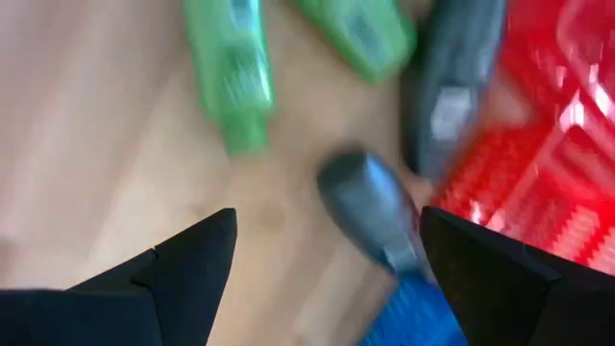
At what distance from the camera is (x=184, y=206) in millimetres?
177

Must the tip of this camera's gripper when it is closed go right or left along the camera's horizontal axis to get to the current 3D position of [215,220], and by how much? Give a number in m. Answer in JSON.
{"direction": "left", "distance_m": 0.038}

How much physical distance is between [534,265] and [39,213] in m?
0.21

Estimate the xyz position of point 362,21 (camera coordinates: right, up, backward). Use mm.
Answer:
(27, 73, -150)

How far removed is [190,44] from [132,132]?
5.3cm

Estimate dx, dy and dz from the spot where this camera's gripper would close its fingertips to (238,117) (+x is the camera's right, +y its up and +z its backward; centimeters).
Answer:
(-4.2, 4.5, -4.0)

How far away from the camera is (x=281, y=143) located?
0.595 feet

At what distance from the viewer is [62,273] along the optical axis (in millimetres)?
172

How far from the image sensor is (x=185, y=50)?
0.507 ft

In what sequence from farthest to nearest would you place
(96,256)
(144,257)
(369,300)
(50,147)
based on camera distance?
(369,300) → (96,256) → (50,147) → (144,257)

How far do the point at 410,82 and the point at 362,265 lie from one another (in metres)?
0.13

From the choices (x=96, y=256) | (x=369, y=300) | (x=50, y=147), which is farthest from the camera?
(x=369, y=300)

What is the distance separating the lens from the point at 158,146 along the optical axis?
0.16 m

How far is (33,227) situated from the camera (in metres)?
0.16

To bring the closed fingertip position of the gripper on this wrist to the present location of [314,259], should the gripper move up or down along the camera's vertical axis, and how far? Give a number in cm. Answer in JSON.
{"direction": "down", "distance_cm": 3.9}

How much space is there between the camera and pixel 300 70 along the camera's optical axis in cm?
17.4

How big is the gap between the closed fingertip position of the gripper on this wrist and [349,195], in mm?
46

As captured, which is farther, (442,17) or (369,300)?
(369,300)

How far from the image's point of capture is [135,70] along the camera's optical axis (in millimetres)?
151

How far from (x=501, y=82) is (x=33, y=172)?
0.27m

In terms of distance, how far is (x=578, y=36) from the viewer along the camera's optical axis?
157mm

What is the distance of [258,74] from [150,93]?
0.06m

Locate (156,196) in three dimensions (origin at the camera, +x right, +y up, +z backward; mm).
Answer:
(-82, -13, -171)

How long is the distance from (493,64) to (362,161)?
0.299ft

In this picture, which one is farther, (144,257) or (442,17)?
(442,17)

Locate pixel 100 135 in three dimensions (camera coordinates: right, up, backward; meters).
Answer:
(-0.103, 0.019, -0.155)

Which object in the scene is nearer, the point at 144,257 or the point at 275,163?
the point at 144,257
